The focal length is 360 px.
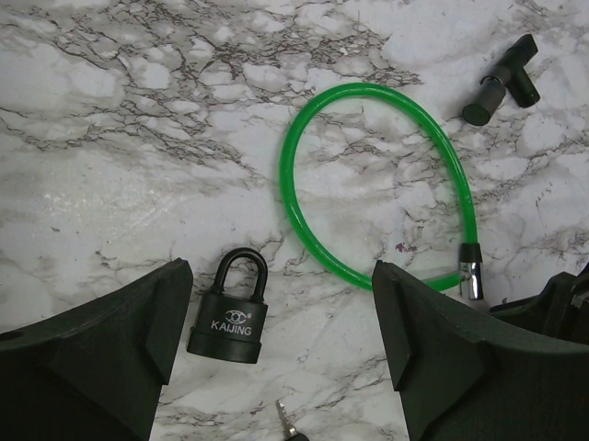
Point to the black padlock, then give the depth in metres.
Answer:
(230, 317), 0.279 metres

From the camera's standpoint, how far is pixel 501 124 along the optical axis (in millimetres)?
403

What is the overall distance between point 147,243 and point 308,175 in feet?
0.486

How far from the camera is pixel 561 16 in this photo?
43.5 cm

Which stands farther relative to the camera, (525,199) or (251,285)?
(525,199)

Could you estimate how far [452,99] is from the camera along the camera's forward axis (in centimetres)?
38.1

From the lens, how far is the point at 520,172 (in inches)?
16.21

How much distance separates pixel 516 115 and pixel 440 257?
0.638ft

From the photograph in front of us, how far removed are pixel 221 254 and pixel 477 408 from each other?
0.256m

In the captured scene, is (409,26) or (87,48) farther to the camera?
(409,26)

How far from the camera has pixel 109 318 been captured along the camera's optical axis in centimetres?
8.7

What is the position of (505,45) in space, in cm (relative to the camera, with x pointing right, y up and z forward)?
(23.7, 20.5, 40.6)

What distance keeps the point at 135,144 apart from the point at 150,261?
93mm

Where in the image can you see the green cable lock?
(368, 87)

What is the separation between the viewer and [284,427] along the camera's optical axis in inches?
12.61

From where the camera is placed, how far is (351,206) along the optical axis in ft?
1.121

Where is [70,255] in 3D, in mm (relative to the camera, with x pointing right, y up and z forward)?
(-170, -23, 267)

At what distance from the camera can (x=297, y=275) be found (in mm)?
325

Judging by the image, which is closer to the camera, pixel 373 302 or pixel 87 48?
pixel 87 48
